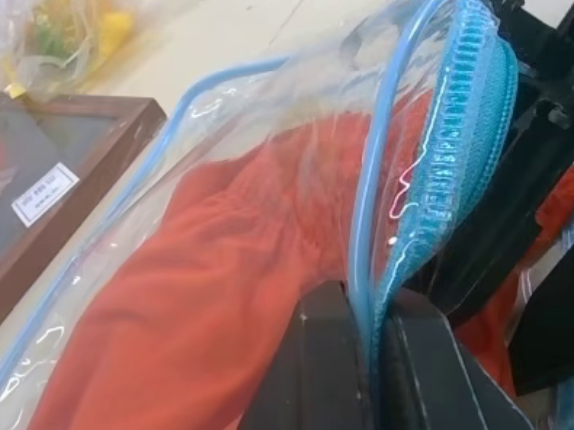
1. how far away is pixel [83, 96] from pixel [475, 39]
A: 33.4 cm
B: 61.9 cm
A: 33.4 cm
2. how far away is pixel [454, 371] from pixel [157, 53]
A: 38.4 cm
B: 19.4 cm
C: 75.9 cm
A: 38.4 cm
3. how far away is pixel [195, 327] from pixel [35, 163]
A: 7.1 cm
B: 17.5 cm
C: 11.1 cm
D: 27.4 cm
D: 27.4 cm
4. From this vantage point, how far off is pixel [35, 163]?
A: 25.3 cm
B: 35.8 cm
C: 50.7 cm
B: 35.8 cm
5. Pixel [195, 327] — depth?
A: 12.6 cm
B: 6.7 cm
A: 12.6 cm
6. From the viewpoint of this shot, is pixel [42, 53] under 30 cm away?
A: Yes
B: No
B: No
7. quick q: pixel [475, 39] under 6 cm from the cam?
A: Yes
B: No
B: No
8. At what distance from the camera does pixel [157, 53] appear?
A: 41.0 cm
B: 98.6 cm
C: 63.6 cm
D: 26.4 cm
A: 41.0 cm
